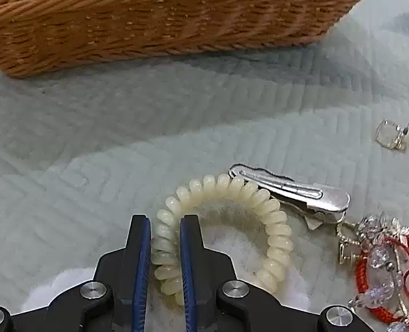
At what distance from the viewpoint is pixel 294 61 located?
215 millimetres

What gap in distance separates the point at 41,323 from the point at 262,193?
9.7 centimetres

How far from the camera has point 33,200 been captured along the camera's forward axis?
135mm

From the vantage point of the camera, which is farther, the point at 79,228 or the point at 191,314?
the point at 79,228

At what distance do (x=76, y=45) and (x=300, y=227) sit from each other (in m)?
0.154

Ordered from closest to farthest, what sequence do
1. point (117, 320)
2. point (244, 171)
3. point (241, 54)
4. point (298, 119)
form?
point (117, 320)
point (244, 171)
point (298, 119)
point (241, 54)

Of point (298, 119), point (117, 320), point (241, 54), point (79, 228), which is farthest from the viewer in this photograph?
point (241, 54)

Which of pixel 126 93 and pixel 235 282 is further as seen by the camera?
pixel 126 93

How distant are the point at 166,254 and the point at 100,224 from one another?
0.105 ft

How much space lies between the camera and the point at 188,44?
0.648ft

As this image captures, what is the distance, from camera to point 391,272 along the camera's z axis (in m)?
0.125

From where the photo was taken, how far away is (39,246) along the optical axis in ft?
0.401

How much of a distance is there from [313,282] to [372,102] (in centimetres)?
12.9

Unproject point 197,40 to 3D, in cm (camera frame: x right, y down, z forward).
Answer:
(-0.4, -7.8, 19.6)

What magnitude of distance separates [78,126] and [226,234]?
0.304ft

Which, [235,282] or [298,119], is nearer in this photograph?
[235,282]

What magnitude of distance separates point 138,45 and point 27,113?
0.254 ft

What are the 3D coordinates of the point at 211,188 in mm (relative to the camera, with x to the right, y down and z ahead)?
(3, 9, 137)

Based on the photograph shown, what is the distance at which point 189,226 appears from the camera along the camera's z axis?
112 mm

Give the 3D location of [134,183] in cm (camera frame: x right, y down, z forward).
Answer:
(-3.1, 0.8, 14.6)

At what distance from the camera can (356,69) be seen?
0.217 m

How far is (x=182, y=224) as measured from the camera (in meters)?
0.115

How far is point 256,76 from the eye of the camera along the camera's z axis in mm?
198
